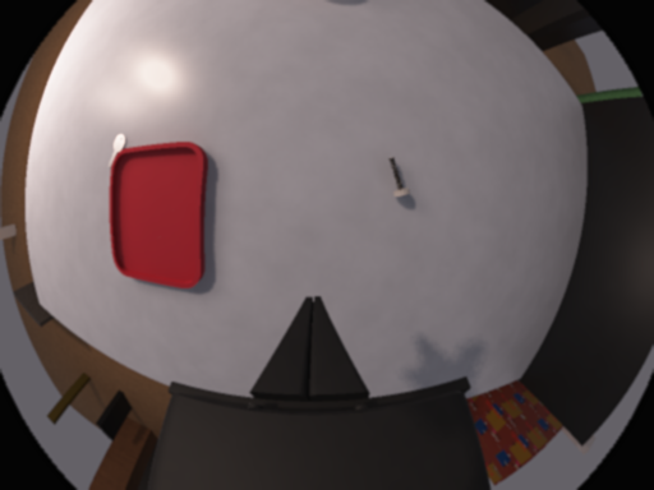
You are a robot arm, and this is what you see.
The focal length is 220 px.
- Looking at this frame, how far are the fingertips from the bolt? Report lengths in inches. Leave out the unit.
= 7.2
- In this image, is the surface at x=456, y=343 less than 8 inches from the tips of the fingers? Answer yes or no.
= No
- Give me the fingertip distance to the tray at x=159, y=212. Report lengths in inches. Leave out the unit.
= 9.7
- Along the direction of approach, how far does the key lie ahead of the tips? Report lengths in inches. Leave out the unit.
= 6.3
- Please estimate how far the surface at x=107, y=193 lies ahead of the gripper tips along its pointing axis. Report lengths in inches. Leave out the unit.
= 5.5
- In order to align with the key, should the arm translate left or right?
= left
